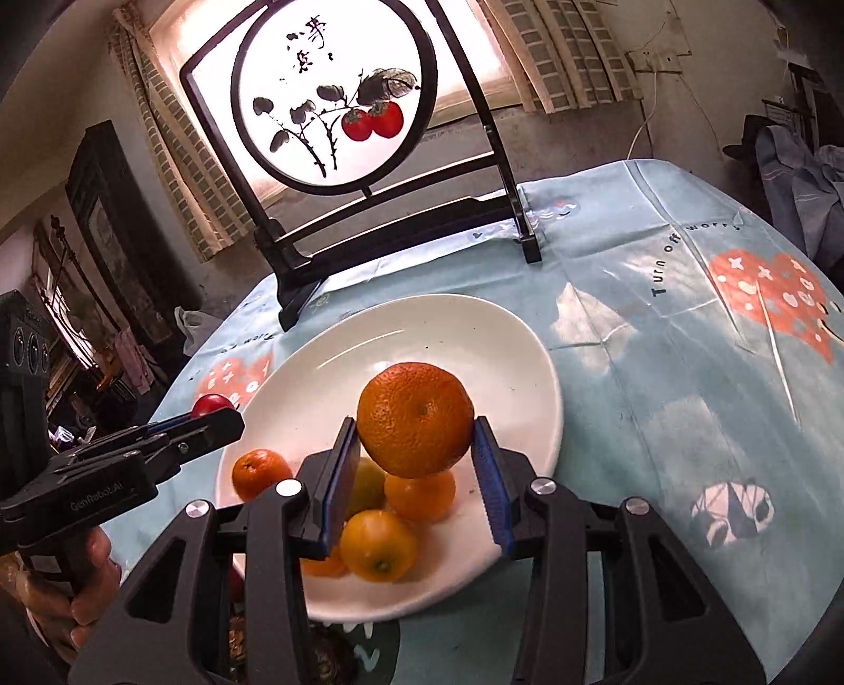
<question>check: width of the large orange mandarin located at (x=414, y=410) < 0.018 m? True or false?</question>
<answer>False</answer>
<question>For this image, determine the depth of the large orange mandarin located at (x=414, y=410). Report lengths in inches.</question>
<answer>4.4 in</answer>
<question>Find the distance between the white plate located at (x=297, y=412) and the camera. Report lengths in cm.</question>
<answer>27.3 cm</answer>
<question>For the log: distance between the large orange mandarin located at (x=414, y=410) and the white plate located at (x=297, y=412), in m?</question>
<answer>0.198 m</answer>
